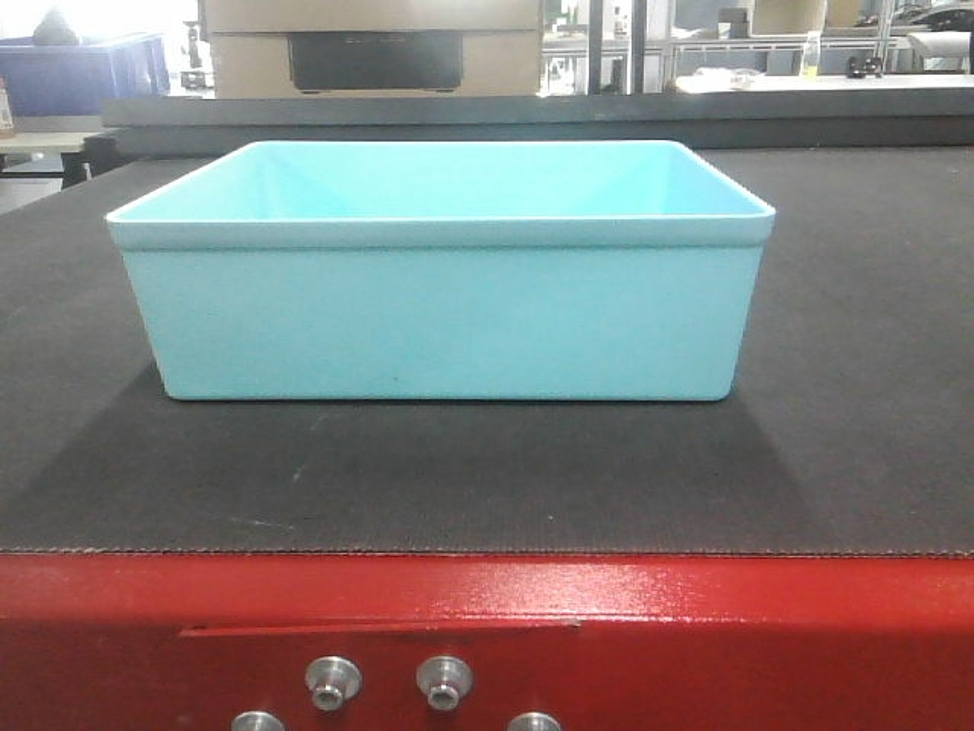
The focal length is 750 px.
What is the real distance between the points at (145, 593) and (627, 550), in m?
0.178
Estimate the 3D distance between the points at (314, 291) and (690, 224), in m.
0.182
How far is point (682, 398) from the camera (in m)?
0.387
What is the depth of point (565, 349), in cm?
37.9
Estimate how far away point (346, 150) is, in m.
0.568
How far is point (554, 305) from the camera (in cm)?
36.9
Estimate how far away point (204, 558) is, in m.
0.290
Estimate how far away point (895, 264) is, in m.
0.598
